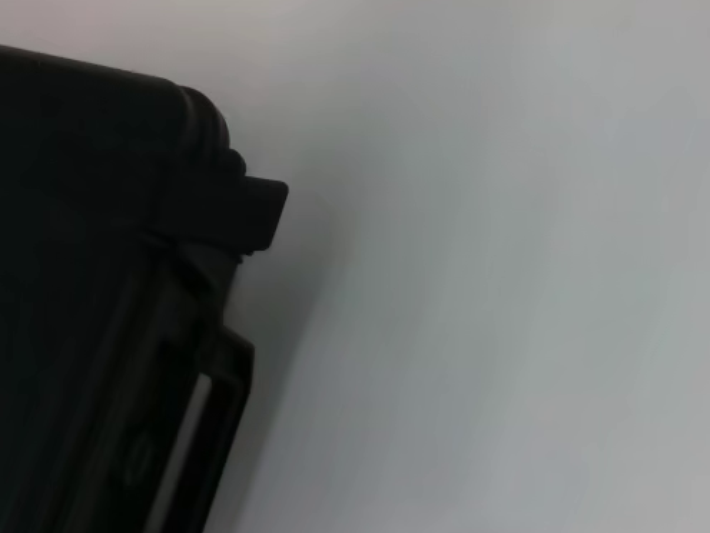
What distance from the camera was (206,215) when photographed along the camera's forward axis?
11.61 inches

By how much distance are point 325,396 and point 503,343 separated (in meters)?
0.082

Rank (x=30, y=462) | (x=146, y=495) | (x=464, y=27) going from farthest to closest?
(x=464, y=27) > (x=146, y=495) > (x=30, y=462)

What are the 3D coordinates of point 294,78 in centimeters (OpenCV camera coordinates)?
(-3.0, -9.2, 43.5)

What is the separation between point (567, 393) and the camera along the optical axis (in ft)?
1.273

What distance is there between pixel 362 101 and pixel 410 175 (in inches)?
1.79

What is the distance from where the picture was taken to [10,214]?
30.7cm

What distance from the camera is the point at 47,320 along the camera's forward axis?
0.291m

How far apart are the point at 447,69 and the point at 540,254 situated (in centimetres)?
10.0

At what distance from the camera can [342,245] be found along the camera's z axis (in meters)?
0.406

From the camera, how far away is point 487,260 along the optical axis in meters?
0.401

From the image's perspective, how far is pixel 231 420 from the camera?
0.369m

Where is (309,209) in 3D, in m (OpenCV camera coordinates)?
(-0.021, -0.026, 0.412)

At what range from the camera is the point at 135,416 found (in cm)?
31.9

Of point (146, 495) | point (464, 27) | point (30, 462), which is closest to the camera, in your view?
point (30, 462)

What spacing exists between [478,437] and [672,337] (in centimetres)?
9.5

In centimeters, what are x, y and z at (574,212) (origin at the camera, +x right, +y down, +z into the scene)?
(9.9, -2.4, 40.5)

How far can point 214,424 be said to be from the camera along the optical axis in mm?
369

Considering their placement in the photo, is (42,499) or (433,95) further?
(433,95)

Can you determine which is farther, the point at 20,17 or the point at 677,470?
the point at 20,17

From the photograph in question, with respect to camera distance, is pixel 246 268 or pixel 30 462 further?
pixel 246 268

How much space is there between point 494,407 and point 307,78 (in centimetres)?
18.1

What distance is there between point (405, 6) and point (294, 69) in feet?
0.208
